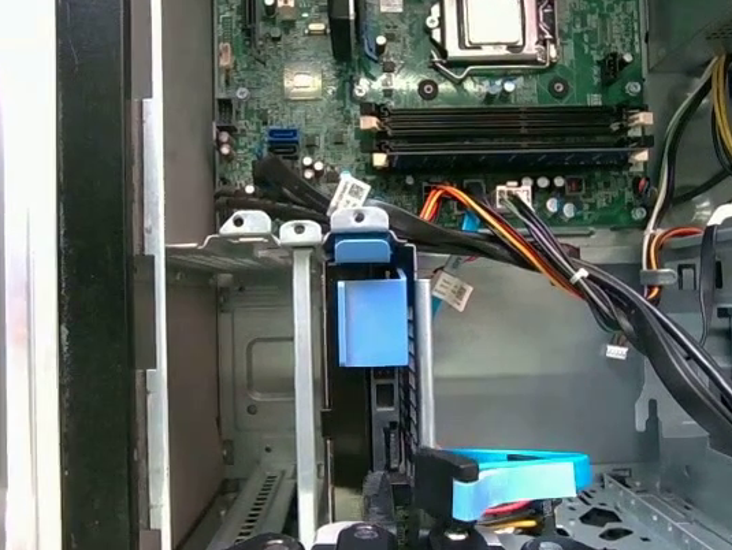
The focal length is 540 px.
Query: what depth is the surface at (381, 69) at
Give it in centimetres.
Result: 30.7
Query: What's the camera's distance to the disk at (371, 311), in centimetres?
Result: 16.2
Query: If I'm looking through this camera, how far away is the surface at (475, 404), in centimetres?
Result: 31.7
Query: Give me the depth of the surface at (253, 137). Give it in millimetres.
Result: 303
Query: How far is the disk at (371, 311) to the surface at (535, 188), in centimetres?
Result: 17.9
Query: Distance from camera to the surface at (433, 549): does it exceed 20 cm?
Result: Nope.
